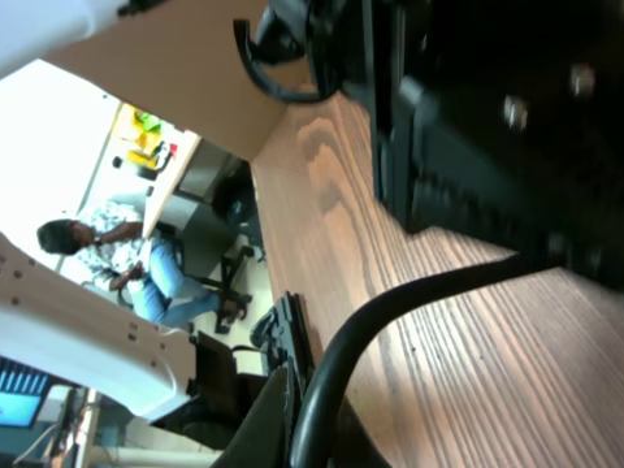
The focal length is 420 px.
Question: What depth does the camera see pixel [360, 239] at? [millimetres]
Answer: approx. 477 mm

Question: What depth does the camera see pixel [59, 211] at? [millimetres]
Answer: approx. 2432 mm

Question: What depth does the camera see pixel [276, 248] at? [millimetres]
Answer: approx. 647 mm

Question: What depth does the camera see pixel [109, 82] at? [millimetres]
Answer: approx. 694 mm

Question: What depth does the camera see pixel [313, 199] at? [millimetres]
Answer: approx. 597 mm

